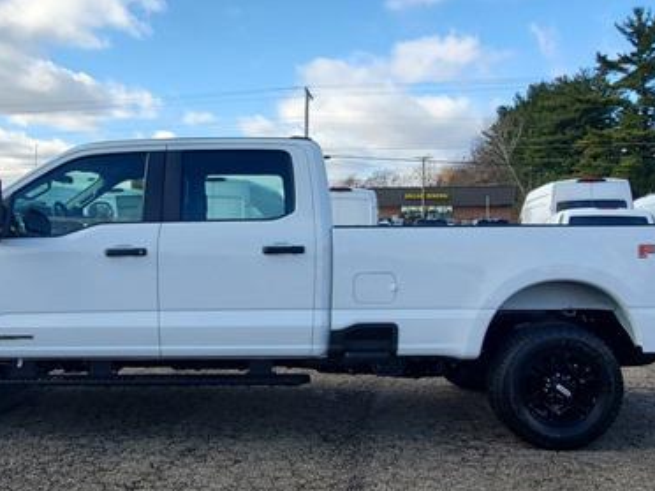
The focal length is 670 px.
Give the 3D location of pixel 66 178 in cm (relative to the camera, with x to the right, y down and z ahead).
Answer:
(-182, -47, 449)

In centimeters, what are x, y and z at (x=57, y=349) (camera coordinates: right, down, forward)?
(-184, 71, 438)

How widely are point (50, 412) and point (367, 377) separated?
9.93 feet

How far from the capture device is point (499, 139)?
226 feet

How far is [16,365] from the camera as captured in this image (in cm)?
449

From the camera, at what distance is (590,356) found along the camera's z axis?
4616 millimetres

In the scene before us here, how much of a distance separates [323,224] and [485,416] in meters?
2.18

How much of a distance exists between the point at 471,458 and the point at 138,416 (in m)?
2.53

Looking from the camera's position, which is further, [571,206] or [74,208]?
[571,206]

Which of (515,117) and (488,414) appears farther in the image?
(515,117)

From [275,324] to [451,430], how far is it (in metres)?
1.63

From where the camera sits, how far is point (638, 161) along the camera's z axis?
47.2 metres

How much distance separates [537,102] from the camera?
2464 inches

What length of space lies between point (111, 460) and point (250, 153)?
2.27 metres

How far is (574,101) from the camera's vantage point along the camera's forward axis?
5356 cm

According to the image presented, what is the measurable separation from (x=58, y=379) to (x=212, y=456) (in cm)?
119

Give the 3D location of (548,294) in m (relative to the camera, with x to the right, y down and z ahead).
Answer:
(1.53, 0.35, 4.84)

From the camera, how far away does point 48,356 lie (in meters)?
4.41

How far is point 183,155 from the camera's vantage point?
4.61m

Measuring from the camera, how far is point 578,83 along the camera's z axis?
54411 mm

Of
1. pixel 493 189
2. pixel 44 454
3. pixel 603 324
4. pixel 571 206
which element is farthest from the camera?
pixel 493 189

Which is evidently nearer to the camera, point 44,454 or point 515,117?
point 44,454

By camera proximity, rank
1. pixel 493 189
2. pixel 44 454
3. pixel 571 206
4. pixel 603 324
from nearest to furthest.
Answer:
pixel 44 454
pixel 603 324
pixel 571 206
pixel 493 189
